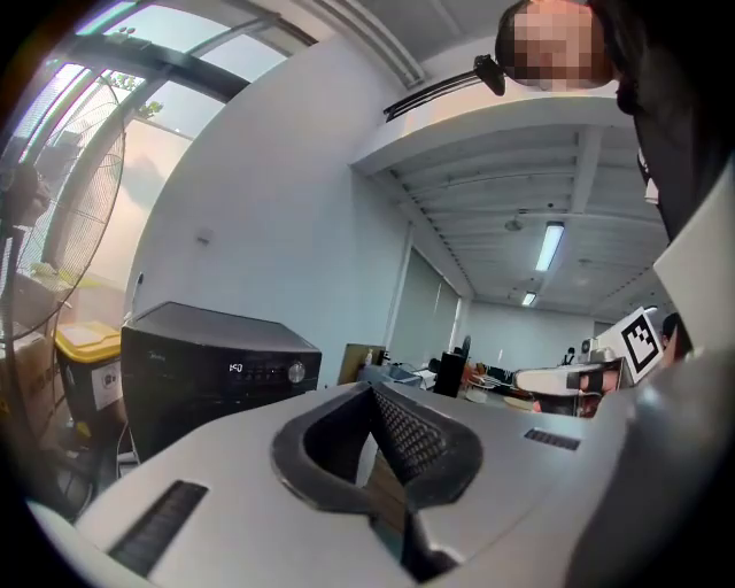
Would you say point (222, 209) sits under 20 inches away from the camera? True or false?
false
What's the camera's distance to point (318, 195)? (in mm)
approx. 1282 millimetres
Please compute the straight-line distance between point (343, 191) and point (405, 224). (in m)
approx. 1.070 metres
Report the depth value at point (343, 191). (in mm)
approx. 1449 millimetres
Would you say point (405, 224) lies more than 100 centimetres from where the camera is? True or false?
true
